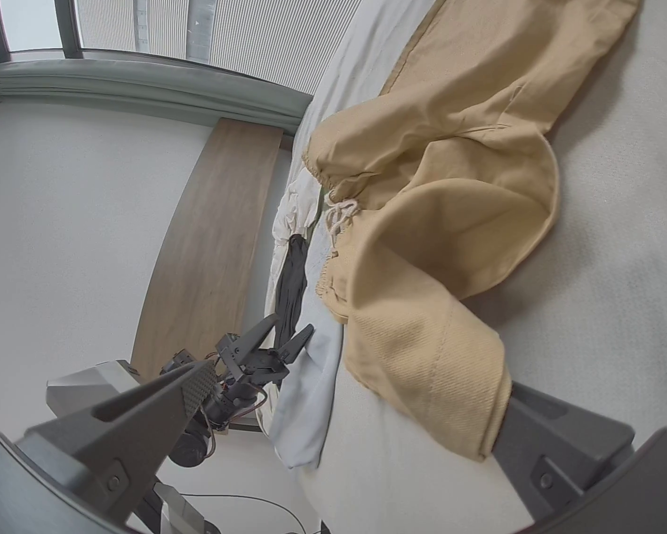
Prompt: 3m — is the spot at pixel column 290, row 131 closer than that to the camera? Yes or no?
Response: Yes

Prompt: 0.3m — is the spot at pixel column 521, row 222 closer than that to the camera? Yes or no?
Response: Yes

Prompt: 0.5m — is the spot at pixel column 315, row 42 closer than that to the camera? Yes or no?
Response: No

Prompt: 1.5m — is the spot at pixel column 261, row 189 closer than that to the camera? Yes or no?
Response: Yes

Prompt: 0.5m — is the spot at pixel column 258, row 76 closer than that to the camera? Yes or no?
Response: No

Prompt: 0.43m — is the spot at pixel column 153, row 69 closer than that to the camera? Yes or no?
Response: No

